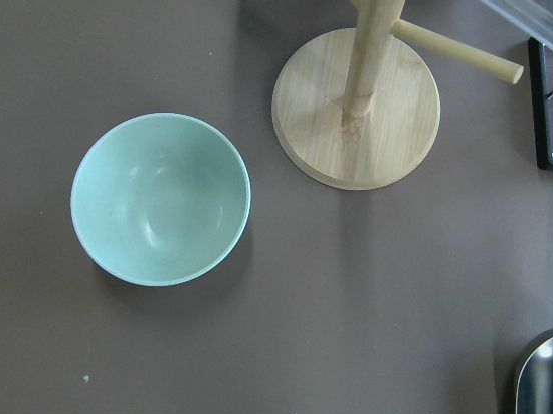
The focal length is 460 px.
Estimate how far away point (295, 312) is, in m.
0.39
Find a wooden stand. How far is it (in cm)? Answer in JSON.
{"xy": [357, 108], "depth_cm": 38.7}
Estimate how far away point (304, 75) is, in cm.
41.5
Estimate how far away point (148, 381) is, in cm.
38.4
